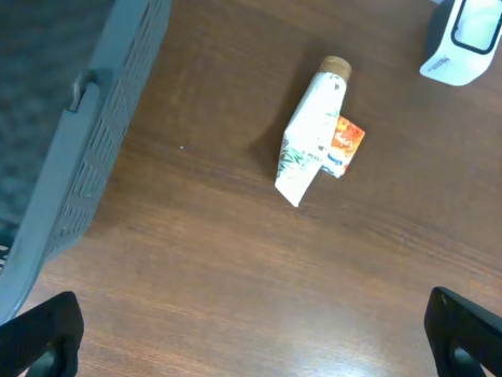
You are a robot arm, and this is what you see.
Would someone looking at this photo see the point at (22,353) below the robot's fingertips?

yes

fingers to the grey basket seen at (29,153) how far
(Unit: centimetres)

44.5 centimetres

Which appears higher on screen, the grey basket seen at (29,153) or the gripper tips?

the grey basket seen at (29,153)

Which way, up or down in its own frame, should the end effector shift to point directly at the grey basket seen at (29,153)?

down

